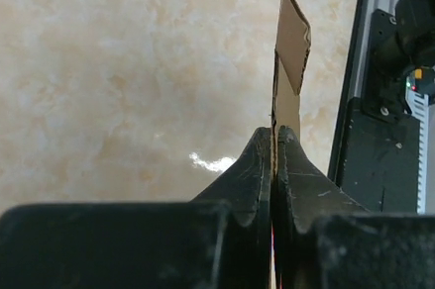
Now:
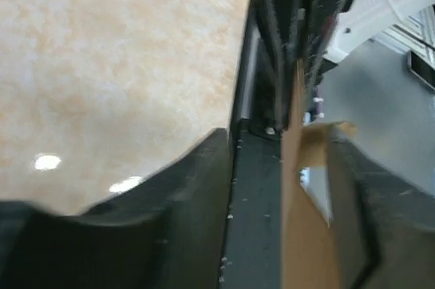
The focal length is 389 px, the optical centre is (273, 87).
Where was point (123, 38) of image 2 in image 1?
[234, 11]
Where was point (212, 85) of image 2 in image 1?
[322, 61]
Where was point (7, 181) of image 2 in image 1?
[129, 143]
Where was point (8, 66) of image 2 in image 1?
[132, 37]
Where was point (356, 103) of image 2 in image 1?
out of view
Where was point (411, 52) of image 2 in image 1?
out of view
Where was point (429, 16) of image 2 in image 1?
out of view
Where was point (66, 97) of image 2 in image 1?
[182, 68]
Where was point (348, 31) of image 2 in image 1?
out of view
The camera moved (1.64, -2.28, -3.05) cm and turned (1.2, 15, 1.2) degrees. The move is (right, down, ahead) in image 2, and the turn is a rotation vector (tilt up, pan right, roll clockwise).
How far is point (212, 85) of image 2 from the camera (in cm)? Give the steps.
Match in image 1: (322, 61)
Lens distortion: small
With the camera's turn undone = (322, 61) rotated by (-1.2, -15, -1.2) degrees = (219, 69)
Disparity in y = 69 − 85 = -16 px
Pixels from centre = 69 − 87 = -18 px
Depth = (focal length × move down − pixels from centre × move ahead) ÷ disparity = (389 × (-2.28) − (-18) × (-3.05)) ÷ (-16) = (-886.92 − 54.9) ÷ (-16) = -941.82 ÷ (-16) = 58.9 cm
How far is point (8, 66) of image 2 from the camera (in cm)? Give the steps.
Match in image 1: (132, 37)
Lens distortion: small
With the camera's turn undone = (132, 37) rotated by (-1.2, -15, -1.2) degrees = (1, 43)
Disparity in y = 43 − 66 = -23 px
Pixels from centre = 43 − 87 = -44 px
Depth = (focal length × move down − pixels from centre × move ahead) ÷ disparity = (389 × (-2.28) − (-44) × (-3.05)) ÷ (-23) = (-886.92 − 134.2) ÷ (-23) = -1021.12 ÷ (-23) = 44.4 cm
